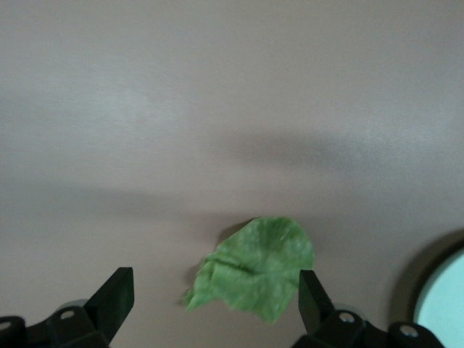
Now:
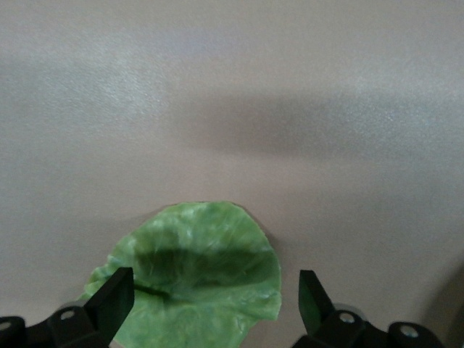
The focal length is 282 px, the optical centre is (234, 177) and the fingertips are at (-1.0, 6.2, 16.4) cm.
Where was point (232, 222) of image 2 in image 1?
[289, 228]
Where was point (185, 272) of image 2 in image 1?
[263, 255]
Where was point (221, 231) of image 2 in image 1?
[284, 233]
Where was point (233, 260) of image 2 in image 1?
[289, 249]
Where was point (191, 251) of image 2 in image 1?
[266, 244]
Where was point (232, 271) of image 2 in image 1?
[288, 256]
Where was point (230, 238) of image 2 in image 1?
[289, 237]
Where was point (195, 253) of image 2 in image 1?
[268, 245]
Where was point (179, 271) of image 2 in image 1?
[259, 255]
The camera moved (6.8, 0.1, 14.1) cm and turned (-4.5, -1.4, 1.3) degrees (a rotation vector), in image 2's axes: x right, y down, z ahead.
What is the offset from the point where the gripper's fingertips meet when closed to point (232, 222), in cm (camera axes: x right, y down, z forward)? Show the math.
Match in image 1: (289, 228)
Lens distortion: small
Corrected for the turn = (289, 228) rotated by (4.5, 1.4, -1.3) degrees = (296, 204)
Disparity in x = 296 - 232 = 64 px
Pixels from centre = 296 - 234 = 62 px
Depth = (focal length · move right - pixels from centre · move ahead) / disparity = (282 · 6.8 - 62 · 14.1) / 64 = (1917.6 - 874.2) / 64 = 1043.4 / 64 = 16.3 cm
Right of the camera = (x - centre x) · depth / focal length = (232 - 234) · 16.3 / 282 = -0.1 cm
Down from the camera = (y - centre y) · depth / focal length = (222 - 177) · 16.3 / 282 = 2.6 cm
From the fingertips = (right, down, depth) - fingertips = (-0.1, 2.6, 16.3) - (-1.0, 6.2, 16.4) = (0.9, -3.6, -0.1) cm
Is that point where the fingertips would close? no
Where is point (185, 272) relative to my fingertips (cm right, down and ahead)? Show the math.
Match in image 1: (263, 255)
Lens distortion: small
Corrected for the turn = (263, 255) rotated by (4.5, 1.4, -1.3) degrees = (271, 231)
Disparity in x = 271 - 185 = 86 px
Pixels from centre = 271 - 234 = 37 px
Depth = (focal length · move right - pixels from centre · move ahead) / disparity = (282 · 6.8 - 37 · 14.1) / 86 = (1917.6 - 521.7) / 86 = 1395.9 / 86 = 16.2 cm
Right of the camera = (x - centre x) · depth / focal length = (185 - 234) · 16.2 / 282 = -2.8 cm
Down from the camera = (y - centre y) · depth / focal length = (272 - 177) · 16.2 / 282 = 5.5 cm
From the fingertips = (right, down, depth) - fingertips = (-2.8, 5.5, 16.2) - (-1.0, 6.2, 16.4) = (-1.8, -0.7, -0.2) cm
Is that point where the fingertips would close? yes
